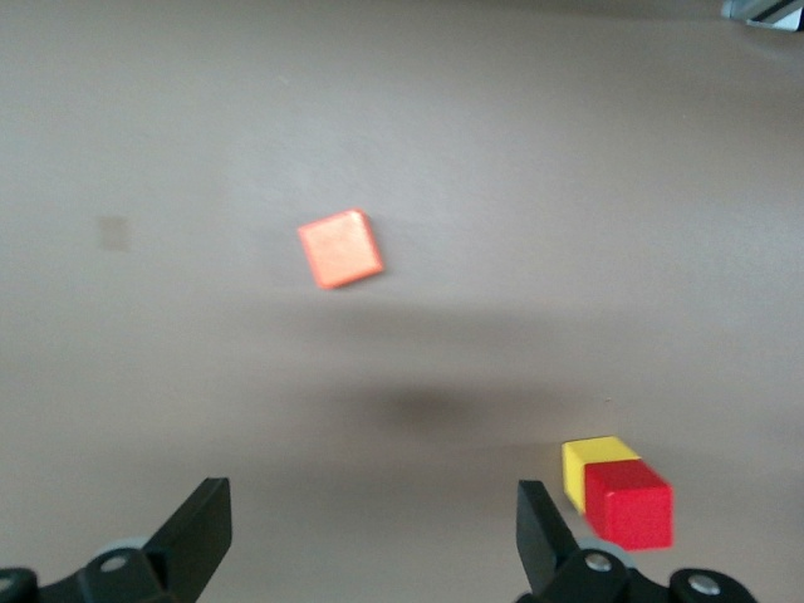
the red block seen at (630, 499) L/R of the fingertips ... Right
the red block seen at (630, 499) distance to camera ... 36.3 centimeters
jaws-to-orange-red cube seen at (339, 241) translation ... 4.0 centimeters left / 9.3 centimeters up / 21.7 centimeters forward
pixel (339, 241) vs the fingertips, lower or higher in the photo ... Higher
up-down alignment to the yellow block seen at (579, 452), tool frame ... 8.9 centimeters down
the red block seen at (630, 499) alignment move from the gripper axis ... 17.8 centimeters right / 10.0 centimeters down
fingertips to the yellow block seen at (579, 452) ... 31.5 centimeters
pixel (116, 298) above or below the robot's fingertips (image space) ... Above
